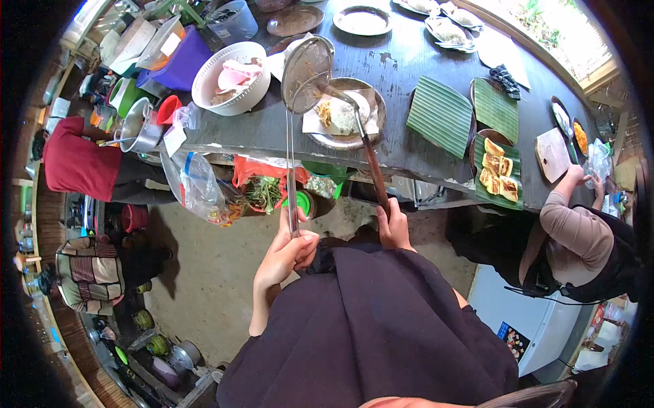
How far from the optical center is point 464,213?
3.697 feet

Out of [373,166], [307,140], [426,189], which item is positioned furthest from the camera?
[426,189]

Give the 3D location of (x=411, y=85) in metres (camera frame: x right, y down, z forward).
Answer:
(0.212, -0.328, 0.439)

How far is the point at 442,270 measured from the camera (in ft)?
4.341

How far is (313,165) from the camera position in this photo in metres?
0.827

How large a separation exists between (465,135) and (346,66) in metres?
0.352

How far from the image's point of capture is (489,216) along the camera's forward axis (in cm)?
99.5

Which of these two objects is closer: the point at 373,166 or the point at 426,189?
the point at 373,166

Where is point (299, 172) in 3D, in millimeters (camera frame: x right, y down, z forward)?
(-138, -176, 919)

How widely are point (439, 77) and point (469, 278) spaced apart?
1.451 meters

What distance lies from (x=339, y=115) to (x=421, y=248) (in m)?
1.267

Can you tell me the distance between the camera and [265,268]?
277mm

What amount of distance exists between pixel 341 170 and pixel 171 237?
5.610 ft

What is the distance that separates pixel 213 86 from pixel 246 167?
0.497 meters

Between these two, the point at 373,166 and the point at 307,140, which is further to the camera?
the point at 307,140

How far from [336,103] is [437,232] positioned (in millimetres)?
1220

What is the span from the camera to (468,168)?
1.401 feet

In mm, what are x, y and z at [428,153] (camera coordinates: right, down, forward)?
(230, -139, 438)

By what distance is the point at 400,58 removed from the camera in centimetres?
44.5

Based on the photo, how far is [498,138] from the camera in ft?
1.283

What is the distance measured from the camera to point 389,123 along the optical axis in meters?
0.448

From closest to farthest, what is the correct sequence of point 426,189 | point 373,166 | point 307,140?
1. point 373,166
2. point 307,140
3. point 426,189
